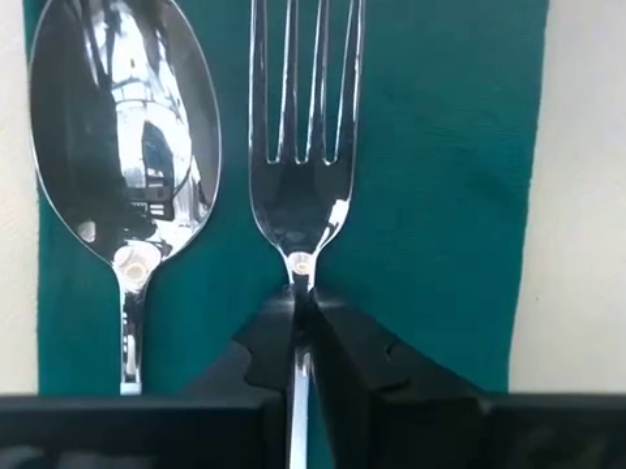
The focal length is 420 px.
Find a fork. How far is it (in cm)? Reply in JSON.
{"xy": [301, 181], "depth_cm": 10.4}
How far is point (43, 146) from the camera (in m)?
0.103
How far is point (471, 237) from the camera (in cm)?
10.8
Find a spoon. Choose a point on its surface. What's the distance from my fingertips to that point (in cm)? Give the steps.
Where the fingertips would meet: pixel (306, 306), depth ≈ 10.9 cm
Spoon: pixel (125, 116), depth ≈ 10.2 cm
Forward = object depth - fingertip depth = 10.2 - 10.9 = -0.7 cm
Right of the fingertips ≈ -4.4 cm
Down from the fingertips ≈ -4.7 cm
Distance = √(forward² + right² + down²) = √((-0.7)² + (-4.4)² + (-4.7)²) = 6.5 cm
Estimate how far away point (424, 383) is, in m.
0.059
